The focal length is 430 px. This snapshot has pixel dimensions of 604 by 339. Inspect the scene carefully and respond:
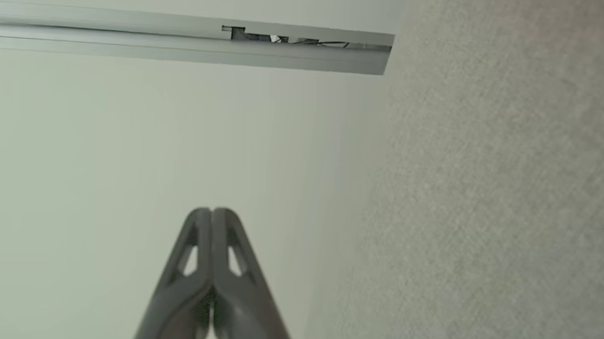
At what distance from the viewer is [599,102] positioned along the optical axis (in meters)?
0.17

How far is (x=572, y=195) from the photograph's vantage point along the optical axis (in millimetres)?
179

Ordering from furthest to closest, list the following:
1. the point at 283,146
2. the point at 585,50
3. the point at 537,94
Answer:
the point at 283,146, the point at 537,94, the point at 585,50

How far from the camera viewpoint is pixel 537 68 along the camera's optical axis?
0.20m

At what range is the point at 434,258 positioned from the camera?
0.863 feet

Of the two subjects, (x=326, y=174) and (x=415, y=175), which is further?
(x=326, y=174)

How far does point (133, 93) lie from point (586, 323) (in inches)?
25.28

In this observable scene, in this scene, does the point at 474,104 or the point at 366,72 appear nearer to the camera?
the point at 474,104

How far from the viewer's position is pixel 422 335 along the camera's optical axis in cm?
26.6

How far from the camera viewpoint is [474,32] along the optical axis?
25.4 centimetres

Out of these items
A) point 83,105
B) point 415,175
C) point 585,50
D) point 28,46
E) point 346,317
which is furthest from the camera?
point 83,105

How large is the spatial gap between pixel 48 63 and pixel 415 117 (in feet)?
1.87

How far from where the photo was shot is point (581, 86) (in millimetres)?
180

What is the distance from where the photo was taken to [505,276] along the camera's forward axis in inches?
8.15

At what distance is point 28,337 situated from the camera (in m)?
0.93

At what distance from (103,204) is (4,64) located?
29.8cm

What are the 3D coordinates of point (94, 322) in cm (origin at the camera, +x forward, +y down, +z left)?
(93.2, 37.0, 49.8)

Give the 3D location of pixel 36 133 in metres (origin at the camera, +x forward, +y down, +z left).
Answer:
(0.662, -0.067, 0.455)

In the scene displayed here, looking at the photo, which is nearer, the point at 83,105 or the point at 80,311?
the point at 83,105

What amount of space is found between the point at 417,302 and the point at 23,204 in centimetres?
75.5

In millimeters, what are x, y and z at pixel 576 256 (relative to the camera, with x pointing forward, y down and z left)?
(174, 33, -100)

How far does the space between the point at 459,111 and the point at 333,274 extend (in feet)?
0.83

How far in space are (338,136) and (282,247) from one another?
0.27m
